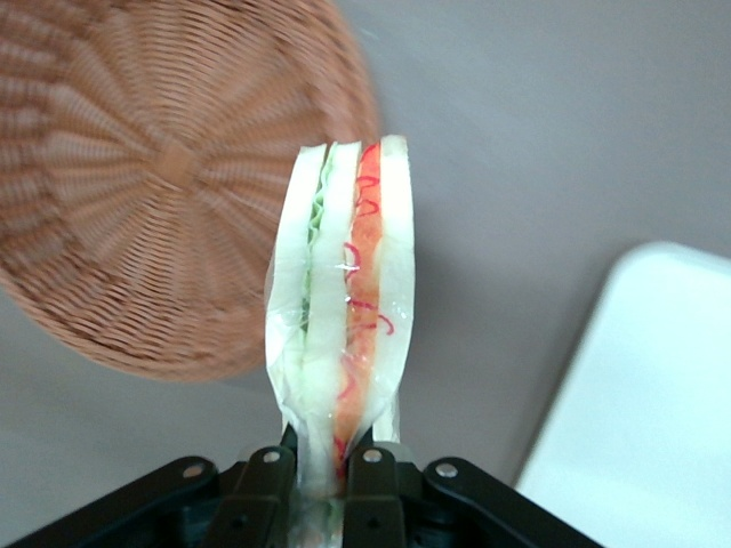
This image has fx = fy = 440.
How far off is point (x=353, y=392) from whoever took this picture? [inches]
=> ~5 in
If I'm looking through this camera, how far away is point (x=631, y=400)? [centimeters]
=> ~33 cm
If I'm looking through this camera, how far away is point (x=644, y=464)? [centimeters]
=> ~34 cm
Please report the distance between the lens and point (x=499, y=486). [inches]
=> ~4 in
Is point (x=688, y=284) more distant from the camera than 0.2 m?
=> yes
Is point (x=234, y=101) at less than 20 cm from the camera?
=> no
